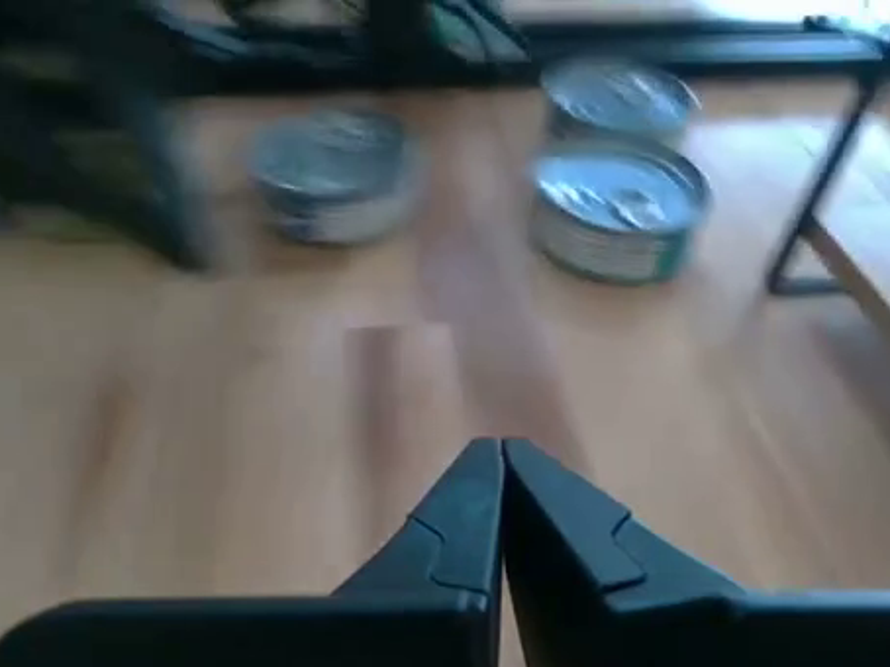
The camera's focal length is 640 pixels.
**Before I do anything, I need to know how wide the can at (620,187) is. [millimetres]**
Something like 81 mm.

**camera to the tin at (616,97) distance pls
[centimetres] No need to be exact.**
Estimated at 38 cm.

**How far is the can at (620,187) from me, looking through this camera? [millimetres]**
Roughly 315 mm from the viewpoint.

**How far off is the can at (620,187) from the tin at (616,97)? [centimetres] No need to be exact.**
I'd say 9 cm.

